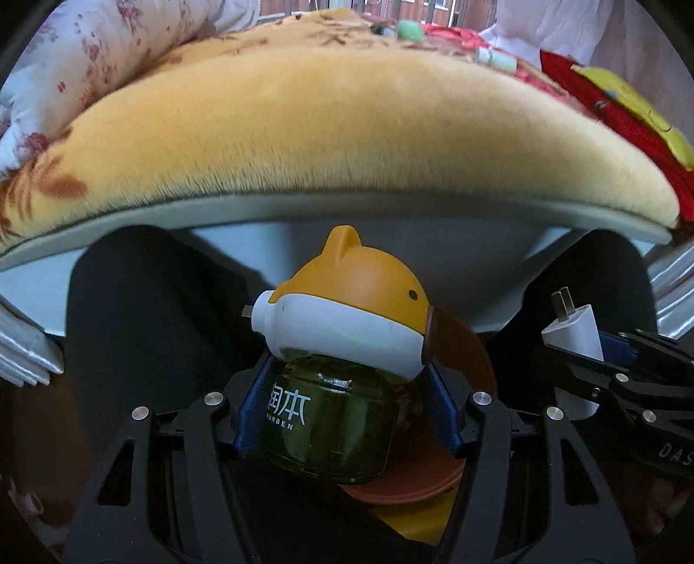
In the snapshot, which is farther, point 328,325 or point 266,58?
point 266,58

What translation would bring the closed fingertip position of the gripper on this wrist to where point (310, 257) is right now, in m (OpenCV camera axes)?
(-0.034, -0.057, 0.108)

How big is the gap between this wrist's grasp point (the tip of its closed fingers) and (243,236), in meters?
0.134

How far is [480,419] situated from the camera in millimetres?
66

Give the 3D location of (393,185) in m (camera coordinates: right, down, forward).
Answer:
(0.023, -0.051, 0.134)

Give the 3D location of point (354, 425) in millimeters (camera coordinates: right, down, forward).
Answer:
(2, 44, 73)

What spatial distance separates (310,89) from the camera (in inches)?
4.00

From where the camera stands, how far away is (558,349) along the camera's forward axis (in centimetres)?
9.2

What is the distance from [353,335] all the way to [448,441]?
0.045 m

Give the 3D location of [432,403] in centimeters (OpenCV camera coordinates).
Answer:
(2.9, 4.3, 8.4)

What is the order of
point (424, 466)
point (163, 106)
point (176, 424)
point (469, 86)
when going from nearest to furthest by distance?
point (176, 424) < point (163, 106) < point (469, 86) < point (424, 466)

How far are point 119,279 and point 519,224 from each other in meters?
0.311

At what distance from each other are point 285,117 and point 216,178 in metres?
0.045

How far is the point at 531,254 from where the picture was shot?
0.260 meters

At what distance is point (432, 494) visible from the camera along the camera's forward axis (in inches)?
7.92

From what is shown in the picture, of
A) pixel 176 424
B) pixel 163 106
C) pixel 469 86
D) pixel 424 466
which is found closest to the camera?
pixel 176 424

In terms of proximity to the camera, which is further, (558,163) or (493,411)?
(558,163)

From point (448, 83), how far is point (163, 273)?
0.192 metres

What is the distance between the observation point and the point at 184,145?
0.099 metres

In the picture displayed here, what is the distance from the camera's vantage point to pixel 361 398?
7.6 centimetres

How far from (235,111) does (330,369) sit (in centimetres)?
11.7

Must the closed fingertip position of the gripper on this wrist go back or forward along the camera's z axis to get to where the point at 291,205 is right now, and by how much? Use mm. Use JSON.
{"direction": "forward", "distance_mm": 22}

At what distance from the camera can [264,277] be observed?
0.844 feet

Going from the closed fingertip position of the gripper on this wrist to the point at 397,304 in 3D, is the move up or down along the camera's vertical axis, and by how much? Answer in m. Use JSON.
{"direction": "up", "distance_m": 0.028}

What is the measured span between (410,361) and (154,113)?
6.58 inches

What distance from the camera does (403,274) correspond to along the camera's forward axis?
0.088 m
